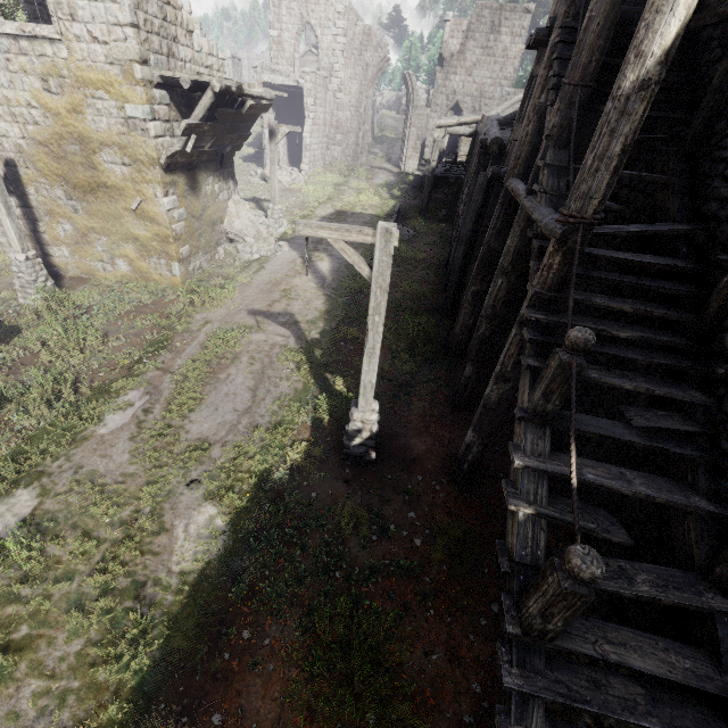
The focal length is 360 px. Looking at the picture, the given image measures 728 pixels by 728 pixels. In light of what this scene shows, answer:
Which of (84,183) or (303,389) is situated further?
(84,183)

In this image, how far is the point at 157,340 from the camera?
35.2ft

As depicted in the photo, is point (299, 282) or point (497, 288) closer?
point (497, 288)

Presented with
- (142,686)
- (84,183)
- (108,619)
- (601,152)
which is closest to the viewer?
(601,152)

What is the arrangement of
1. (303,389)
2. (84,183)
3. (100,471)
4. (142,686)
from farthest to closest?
(84,183)
(303,389)
(100,471)
(142,686)

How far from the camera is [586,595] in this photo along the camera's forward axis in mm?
3084

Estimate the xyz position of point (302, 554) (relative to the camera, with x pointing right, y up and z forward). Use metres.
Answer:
(-1.05, -3.22, 6.15)

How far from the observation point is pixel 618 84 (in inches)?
154

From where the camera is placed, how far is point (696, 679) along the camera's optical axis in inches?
139

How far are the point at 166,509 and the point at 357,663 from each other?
13.4 ft

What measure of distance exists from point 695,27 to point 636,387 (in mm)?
6921

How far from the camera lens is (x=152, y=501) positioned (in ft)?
21.5

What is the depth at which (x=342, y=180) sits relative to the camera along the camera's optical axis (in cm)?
2792

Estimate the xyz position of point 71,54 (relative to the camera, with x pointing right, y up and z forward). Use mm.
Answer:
(-8009, 8476, 9953)

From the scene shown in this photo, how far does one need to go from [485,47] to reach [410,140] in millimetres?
7777

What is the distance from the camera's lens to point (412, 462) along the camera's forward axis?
26.1 ft

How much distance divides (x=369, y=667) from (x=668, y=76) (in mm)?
10715

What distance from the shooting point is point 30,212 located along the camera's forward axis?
1249cm

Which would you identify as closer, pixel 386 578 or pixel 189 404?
pixel 386 578

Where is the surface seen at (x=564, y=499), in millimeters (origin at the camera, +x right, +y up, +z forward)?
(2411, -1632, 4371)

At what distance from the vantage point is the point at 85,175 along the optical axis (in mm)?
11633

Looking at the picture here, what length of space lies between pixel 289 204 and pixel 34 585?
21762mm

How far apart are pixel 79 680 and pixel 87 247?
1330cm
